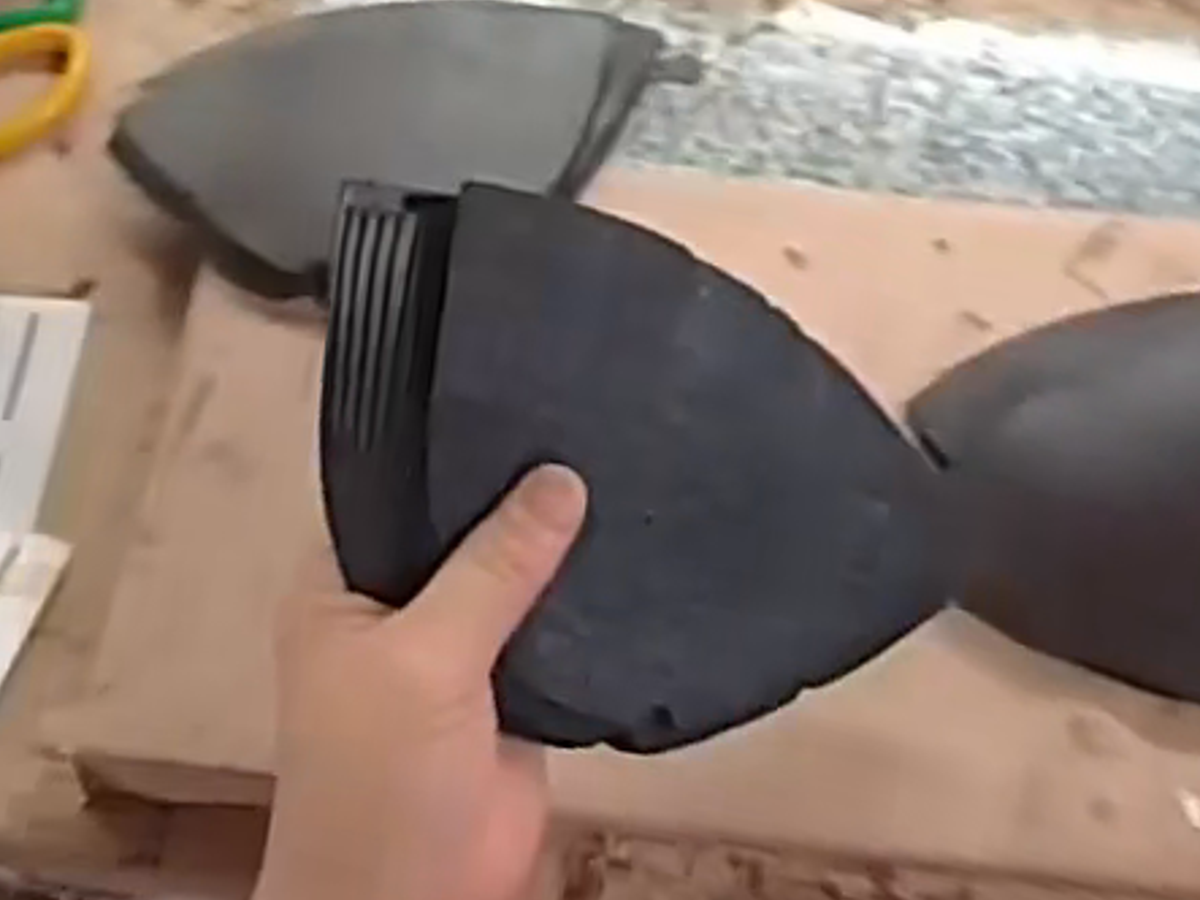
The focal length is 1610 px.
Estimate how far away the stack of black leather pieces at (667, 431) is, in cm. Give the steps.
Edges: (320, 498), (947, 498)
True span ≈ 15.5 cm
Span in the image = 947 - 320 = 627 px
Distance from the camera = focal length * true span / span in the image = 1610 * 15.5 / 627 = 39.8 cm
